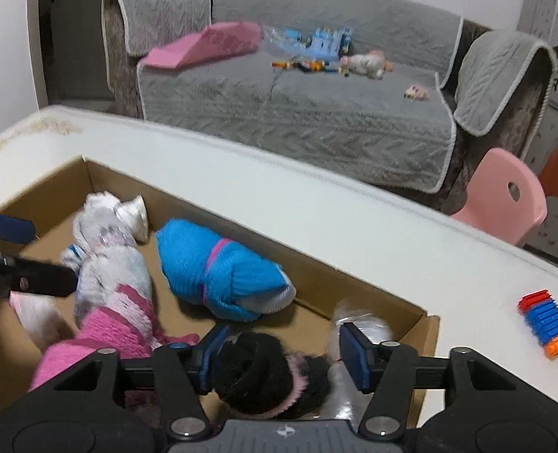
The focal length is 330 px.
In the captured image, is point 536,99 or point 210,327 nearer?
point 210,327

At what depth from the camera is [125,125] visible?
1.431ft

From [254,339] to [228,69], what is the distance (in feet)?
3.584

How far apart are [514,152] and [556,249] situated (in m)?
0.601

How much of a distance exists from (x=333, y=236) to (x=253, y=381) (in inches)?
7.71

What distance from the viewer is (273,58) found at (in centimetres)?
107.3

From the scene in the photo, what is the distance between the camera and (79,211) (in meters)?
0.273

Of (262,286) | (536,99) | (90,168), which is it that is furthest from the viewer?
(536,99)

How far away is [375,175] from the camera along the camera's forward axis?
3.131ft

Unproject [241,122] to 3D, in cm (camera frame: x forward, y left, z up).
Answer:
(103.3, 12.4, 34.1)

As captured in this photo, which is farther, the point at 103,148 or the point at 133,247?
the point at 103,148

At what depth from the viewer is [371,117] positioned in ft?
2.824

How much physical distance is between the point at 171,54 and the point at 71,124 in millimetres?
749

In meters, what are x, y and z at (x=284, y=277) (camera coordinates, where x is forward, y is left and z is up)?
(0.184, -0.003, -0.029)

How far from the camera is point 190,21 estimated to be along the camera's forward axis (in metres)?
1.224

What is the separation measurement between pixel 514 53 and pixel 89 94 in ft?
7.714

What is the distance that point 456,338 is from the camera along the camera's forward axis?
0.207 meters

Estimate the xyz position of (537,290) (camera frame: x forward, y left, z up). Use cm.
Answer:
(25.1, -26.3, -5.8)

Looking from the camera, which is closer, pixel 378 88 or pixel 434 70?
pixel 378 88

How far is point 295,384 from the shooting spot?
105 mm

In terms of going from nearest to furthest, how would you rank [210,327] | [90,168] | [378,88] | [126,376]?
[126,376]
[210,327]
[90,168]
[378,88]

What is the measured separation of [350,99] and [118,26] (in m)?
0.945

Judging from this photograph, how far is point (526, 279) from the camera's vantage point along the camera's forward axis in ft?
0.860
